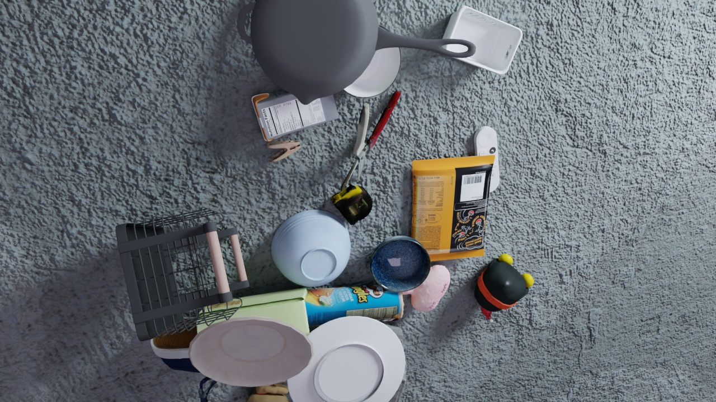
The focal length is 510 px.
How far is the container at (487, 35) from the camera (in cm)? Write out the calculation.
Edge pixels: (446, 25), (514, 54)
Real size ≈ 12.5 cm
Size in pixels = √((514 − 446)² + (54 − 25)²) = 74 px
Distance from the camera = focal length × real size / size in pixels = 510 × 12.5 / 74 = 86.1 cm
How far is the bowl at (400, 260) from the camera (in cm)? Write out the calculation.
Edge pixels: (370, 264), (430, 264)
Real size ≈ 11.7 cm
Size in pixels = 430 − 370 = 60 px
Distance from the camera = focal length × real size / size in pixels = 510 × 11.7 / 60 = 99.5 cm
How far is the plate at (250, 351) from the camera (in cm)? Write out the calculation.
Edge pixels: (189, 351), (312, 351)
Real size ≈ 19.2 cm
Size in pixels = 312 − 189 = 123 px
Distance from the camera = focal length × real size / size in pixels = 510 × 19.2 / 123 = 79.6 cm
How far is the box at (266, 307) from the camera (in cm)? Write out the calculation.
Edge pixels: (233, 314), (309, 331)
Real size ≈ 13.5 cm
Size in pixels = √((309 − 233)² + (331 − 314)²) = 78 px
Distance from the camera = focal length × real size / size in pixels = 510 × 13.5 / 78 = 88.3 cm
